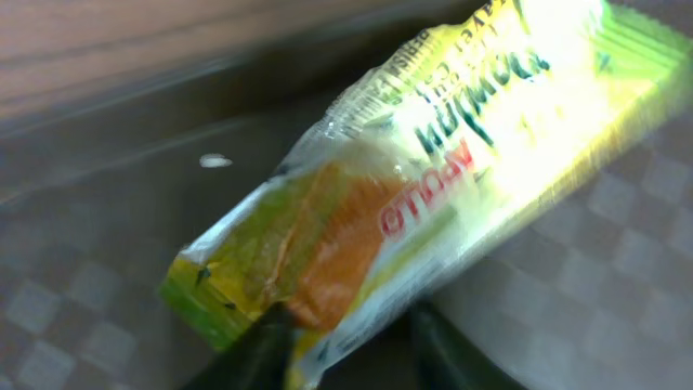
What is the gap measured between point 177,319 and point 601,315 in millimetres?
120

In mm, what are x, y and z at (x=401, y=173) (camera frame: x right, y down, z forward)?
(12, -5, 79)

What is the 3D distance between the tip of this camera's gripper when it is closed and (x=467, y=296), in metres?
0.035

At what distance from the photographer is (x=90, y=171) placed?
0.103m

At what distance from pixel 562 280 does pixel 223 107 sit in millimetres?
111

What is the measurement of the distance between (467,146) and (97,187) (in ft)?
0.341

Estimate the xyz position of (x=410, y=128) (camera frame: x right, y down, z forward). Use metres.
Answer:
(0.014, -0.016, 0.081)

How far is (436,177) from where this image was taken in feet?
0.264

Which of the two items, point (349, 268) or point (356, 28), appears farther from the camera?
point (356, 28)

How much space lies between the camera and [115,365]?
0.097 metres

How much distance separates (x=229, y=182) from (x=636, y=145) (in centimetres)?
12.2

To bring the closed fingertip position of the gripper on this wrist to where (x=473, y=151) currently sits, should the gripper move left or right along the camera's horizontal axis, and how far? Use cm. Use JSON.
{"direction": "right", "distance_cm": 3.0}

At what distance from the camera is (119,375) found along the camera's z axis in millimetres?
96

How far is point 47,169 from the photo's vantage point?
10.3cm

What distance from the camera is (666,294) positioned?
9.9 cm

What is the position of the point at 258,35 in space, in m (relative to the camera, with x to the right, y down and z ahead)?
(-0.028, -0.050, 0.109)

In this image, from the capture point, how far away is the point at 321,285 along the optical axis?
7.7cm

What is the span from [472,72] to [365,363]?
0.079m

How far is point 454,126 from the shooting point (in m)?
0.082

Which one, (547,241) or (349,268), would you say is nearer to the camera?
(349,268)

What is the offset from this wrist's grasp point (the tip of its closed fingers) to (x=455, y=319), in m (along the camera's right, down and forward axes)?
(0.031, 0.001, 0.003)

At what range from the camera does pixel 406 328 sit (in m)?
0.095

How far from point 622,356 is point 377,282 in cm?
7.6

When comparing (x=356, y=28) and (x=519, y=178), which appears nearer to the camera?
(x=519, y=178)
